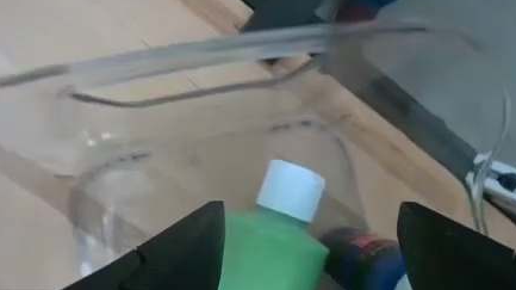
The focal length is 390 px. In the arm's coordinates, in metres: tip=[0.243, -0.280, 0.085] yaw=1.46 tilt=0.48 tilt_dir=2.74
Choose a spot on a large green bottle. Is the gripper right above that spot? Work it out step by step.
Large green bottle: at (265, 283)
Going straight down, the gripper lands at: (288, 208)
Error right in the picture ≈ -0.010 m
Error up in the picture ≈ -0.029 m
Picture right, in the arm's axes = (cos(yaw), sin(yaw)) = (cos(1.46), sin(1.46)) = (0.111, 0.994)
Picture up, in the arm's axes = (-sin(yaw), cos(yaw)) = (-0.994, 0.111)
Move = error right * picture right + error up * picture up = -0.010 * (0.111, 0.994) + (-0.029) * (-0.994, 0.111) = (0.028, -0.013) m
New position = tip + move = (0.243, -0.280) + (0.028, -0.013) = (0.271, -0.293) m
Distance to move = sqrt(0.028^2 + (-0.013)^2) = 0.031 m
Lined up (within 0.02 m)? 0.031 >= 0.02, so no
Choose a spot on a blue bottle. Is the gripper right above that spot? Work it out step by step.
Blue bottle: at (368, 271)
Going straight down, the gripper lands at: (288, 208)
Error right in the picture ≈ 0.031 m
Error up in the picture ≈ -0.025 m
Picture right, in the arm's axes = (cos(yaw), sin(yaw)) = (cos(1.46), sin(1.46)) = (0.111, 0.994)
Picture up, in the arm's axes = (-sin(yaw), cos(yaw)) = (-0.994, 0.111)
Move = error right * picture right + error up * picture up = 0.031 * (0.111, 0.994) + (-0.025) * (-0.994, 0.111) = (0.028, 0.028) m
New position = tip + move = (0.243, -0.280) + (0.028, 0.028) = (0.271, -0.252) m
Distance to move = sqrt(0.028^2 + 0.028^2) = 0.040 m
Lined up (within 0.02 m)? 0.040 >= 0.02, so no
